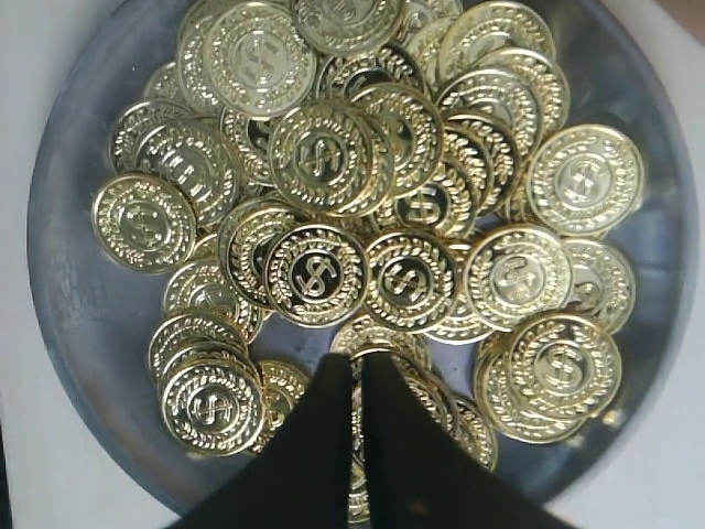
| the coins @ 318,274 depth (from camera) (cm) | 16.1 |
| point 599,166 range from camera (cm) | 15.8 |
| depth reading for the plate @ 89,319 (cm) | 17.3 |
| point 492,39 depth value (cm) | 15.6 |
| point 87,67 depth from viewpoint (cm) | 16.2 |
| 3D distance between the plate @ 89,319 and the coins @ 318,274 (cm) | 7.5 |
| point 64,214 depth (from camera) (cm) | 16.8 |
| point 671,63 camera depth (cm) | 16.2 |
